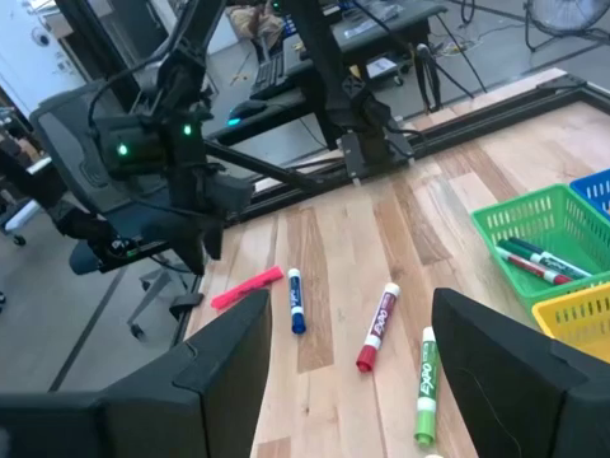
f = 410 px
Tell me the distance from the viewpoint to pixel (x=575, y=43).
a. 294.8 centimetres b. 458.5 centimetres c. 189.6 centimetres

a. 294.8 centimetres

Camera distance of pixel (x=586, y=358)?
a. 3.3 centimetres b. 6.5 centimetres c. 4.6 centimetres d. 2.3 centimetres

b. 6.5 centimetres

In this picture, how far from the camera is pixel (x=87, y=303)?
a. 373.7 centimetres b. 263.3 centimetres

b. 263.3 centimetres

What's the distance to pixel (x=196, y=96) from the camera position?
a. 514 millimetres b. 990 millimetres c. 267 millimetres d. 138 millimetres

a. 514 millimetres

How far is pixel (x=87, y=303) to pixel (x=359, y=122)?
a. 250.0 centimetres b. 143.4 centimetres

a. 250.0 centimetres

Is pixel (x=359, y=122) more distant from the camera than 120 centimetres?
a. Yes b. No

b. No

